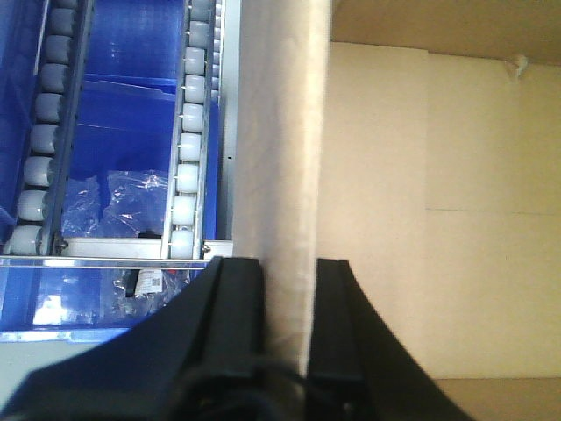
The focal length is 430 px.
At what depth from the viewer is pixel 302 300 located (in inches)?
3.52

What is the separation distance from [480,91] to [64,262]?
390 mm

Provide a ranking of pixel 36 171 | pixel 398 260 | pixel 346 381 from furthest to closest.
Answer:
1. pixel 36 171
2. pixel 398 260
3. pixel 346 381

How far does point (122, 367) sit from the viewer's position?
0.222ft

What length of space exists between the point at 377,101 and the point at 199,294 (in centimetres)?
27.8

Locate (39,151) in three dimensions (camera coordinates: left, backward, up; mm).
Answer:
(243, -460, 42)

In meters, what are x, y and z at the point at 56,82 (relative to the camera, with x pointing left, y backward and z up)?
(0.240, -0.490, 0.121)

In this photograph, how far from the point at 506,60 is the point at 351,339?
35.6 cm

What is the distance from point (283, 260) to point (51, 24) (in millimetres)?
539

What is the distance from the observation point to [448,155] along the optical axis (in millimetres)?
346

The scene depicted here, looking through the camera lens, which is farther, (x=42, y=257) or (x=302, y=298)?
(x=42, y=257)

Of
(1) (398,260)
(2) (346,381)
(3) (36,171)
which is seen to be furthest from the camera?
(3) (36,171)

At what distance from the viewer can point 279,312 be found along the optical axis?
0.303 ft

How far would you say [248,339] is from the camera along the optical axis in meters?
0.082

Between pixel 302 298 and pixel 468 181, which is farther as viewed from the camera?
pixel 468 181

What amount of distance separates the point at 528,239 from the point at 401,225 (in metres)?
0.110

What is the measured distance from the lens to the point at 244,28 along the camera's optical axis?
175mm

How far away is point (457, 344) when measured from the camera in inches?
13.05

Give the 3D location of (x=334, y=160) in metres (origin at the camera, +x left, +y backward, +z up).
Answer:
(-0.049, -0.329, 0.023)

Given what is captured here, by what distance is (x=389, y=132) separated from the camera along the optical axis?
1.101 feet

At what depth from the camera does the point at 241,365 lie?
74 millimetres

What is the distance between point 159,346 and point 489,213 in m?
0.333
